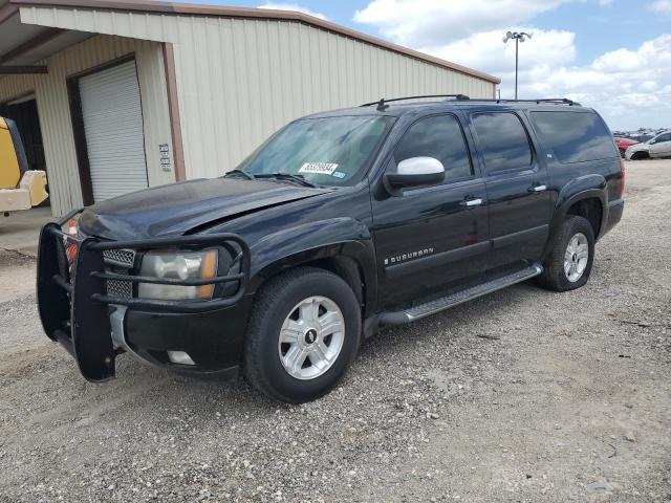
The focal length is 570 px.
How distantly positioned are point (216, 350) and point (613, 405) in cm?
231

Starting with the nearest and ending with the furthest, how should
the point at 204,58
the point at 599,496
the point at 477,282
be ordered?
the point at 599,496, the point at 477,282, the point at 204,58

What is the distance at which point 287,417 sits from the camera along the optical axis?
3314 millimetres

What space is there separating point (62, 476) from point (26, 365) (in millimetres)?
1740

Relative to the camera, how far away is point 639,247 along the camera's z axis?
24.7 ft

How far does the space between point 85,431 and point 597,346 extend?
3.50m

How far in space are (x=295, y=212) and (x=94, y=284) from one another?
1.15m

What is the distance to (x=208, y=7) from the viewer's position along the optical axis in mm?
9195

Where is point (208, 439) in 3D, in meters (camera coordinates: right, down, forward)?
(-0.69, 1.03, 3.12)

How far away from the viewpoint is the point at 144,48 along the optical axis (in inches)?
368

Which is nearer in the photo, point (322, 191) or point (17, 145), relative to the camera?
point (322, 191)

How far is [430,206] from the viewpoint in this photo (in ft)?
13.2

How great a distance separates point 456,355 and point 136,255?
2.32 meters

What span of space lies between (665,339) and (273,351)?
3026mm

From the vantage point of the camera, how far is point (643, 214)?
10.7m

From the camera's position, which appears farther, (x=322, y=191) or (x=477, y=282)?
(x=477, y=282)

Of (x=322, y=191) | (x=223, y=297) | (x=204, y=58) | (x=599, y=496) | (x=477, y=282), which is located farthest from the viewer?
(x=204, y=58)

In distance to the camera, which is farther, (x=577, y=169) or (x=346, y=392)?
(x=577, y=169)

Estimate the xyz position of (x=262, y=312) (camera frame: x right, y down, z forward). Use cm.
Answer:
(-40, 34, 313)

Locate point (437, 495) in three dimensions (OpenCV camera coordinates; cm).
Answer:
(46, 111, 260)

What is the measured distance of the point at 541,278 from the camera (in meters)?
5.54

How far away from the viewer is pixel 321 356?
348cm

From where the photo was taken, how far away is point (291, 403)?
3385mm
